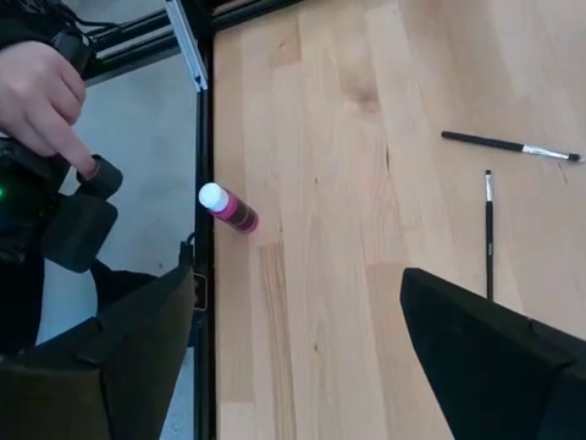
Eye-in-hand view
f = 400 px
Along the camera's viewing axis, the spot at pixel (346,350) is 43 centimeters out.
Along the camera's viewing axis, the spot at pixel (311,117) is 53 centimeters out.
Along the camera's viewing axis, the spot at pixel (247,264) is 50 centimeters out.
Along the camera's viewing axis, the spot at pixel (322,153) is 51 centimeters out.
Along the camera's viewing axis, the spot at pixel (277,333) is 46 centimeters out.
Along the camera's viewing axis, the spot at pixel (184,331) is 10 centimeters out.
